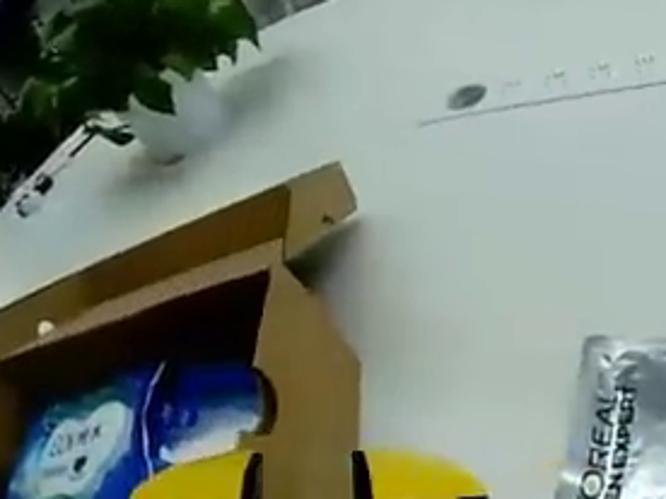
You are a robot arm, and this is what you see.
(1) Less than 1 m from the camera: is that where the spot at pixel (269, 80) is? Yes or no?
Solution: Yes
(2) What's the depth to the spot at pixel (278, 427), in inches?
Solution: Approx. 7.5 in
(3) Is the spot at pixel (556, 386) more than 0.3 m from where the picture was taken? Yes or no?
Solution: No
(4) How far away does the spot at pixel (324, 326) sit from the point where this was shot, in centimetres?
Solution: Approx. 25.8 cm
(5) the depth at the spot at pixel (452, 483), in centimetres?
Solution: Approx. 9.2 cm
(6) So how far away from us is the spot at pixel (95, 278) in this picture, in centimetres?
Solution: Approx. 46.9 cm
